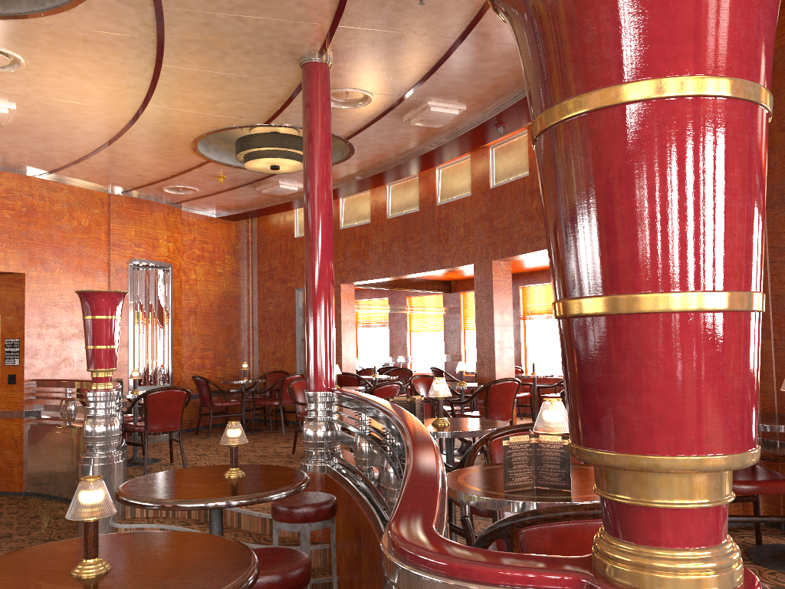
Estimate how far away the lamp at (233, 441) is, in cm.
320.3
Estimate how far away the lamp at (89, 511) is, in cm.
185.0
